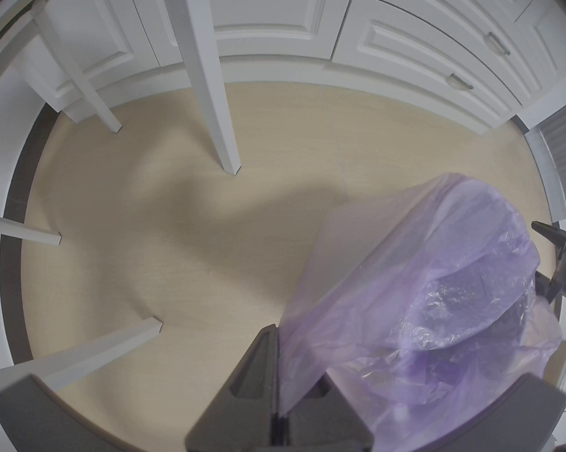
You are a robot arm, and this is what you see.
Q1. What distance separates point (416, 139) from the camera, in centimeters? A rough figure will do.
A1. 42

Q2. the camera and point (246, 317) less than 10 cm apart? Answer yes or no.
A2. no

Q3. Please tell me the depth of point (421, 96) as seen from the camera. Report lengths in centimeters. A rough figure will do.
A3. 41

